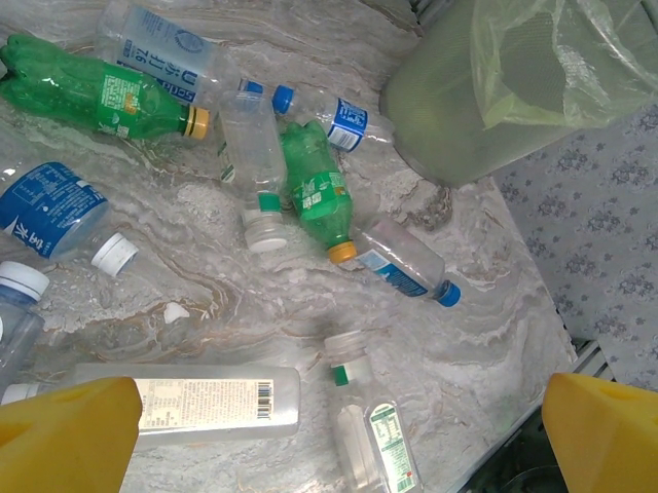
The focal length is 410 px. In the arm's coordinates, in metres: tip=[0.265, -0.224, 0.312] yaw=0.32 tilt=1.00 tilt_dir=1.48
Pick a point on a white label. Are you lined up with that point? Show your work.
White label: at (175, 403)
Where the gripper would land if lowered straight down: (159, 420)
Offset right in the image ≈ 0.008 m
Offset up in the image ≈ 0.012 m
Image right, in the arm's axes = (cos(yaw), sin(yaw)) = (cos(0.32), sin(0.32)) = (0.949, 0.315)
Image up, in the arm's axes = (-sin(yaw), cos(yaw)) = (-0.315, 0.949)
Move = offset right × image right + offset up × image up = 0.008 × (0.949, 0.315) + 0.012 × (-0.315, 0.949) = (0.004, 0.014) m
New position = tip + move = (0.265, -0.224) + (0.004, 0.014) = (0.269, -0.210) m
Distance to move = √(0.004² + 0.014²) = 0.015 m
Lined up (within 0.02 m)? 0.015 < 0.02, so yes
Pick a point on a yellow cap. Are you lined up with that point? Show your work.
Yellow cap: at (343, 252)
Where the gripper would land if lowered straight down: (159, 420)
Offset right in the image ≈ 0.160 m
Offset up in the image ≈ 0.170 m
Image right, in the arm's axes = (cos(yaw), sin(yaw)) = (cos(0.32), sin(0.32)) = (0.949, 0.315)
Image up, in the arm's axes = (-sin(yaw), cos(yaw)) = (-0.315, 0.949)
Move = offset right × image right + offset up × image up = 0.160 × (0.949, 0.315) + 0.170 × (-0.315, 0.949) = (0.098, 0.212) m
New position = tip + move = (0.265, -0.224) + (0.098, 0.212) = (0.363, -0.012) m
Distance to move = √(0.098² + 0.212²) = 0.234 m
Lined up (within 0.02 m)? 0.234 ≥ 0.02, so no
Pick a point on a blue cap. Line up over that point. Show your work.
Blue cap: at (284, 95)
Where the gripper would land if lowered straight down: (159, 420)
Offset right in the image ≈ 0.079 m
Offset up in the image ≈ 0.352 m
Image right, in the arm's axes = (cos(yaw), sin(yaw)) = (cos(0.32), sin(0.32)) = (0.949, 0.315)
Image up, in the arm's axes = (-sin(yaw), cos(yaw)) = (-0.315, 0.949)
Move = offset right × image right + offset up × image up = 0.079 × (0.949, 0.315) + 0.352 × (-0.315, 0.949) = (-0.036, 0.359) m
New position = tip + move = (0.265, -0.224) + (-0.036, 0.359) = (0.229, 0.135) m
Distance to move = √((-0.036)² + 0.359²) = 0.361 m
Already lined up (within 0.02 m)? 0.361 ≥ 0.02, so no
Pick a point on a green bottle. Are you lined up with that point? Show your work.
Green bottle: at (51, 82)
Where the gripper would land if lowered straight down: (159, 420)
Offset right in the image ≈ -0.127 m
Offset up in the image ≈ 0.247 m
Image right, in the arm's axes = (cos(yaw), sin(yaw)) = (cos(0.32), sin(0.32)) = (0.949, 0.315)
Image up, in the arm's axes = (-sin(yaw), cos(yaw)) = (-0.315, 0.949)
Move = offset right × image right + offset up × image up = -0.127 × (0.949, 0.315) + 0.247 × (-0.315, 0.949) = (-0.198, 0.194) m
New position = tip + move = (0.265, -0.224) + (-0.198, 0.194) = (0.067, -0.030) m
Distance to move = √((-0.198)² + 0.194²) = 0.277 m
Lined up (within 0.02 m)? 0.277 ≥ 0.02, so no
